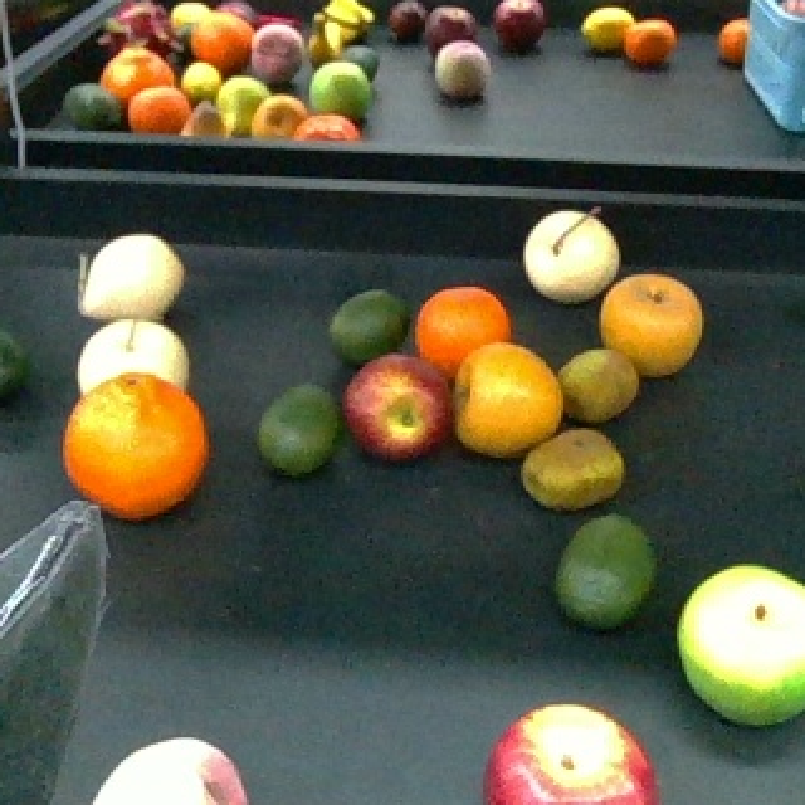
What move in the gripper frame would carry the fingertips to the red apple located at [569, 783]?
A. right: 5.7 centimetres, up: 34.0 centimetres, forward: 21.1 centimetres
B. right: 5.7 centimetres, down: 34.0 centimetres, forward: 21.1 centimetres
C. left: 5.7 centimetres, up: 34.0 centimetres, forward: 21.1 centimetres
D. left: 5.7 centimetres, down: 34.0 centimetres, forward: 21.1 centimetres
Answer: B
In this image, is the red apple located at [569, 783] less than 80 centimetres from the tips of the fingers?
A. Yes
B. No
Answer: A
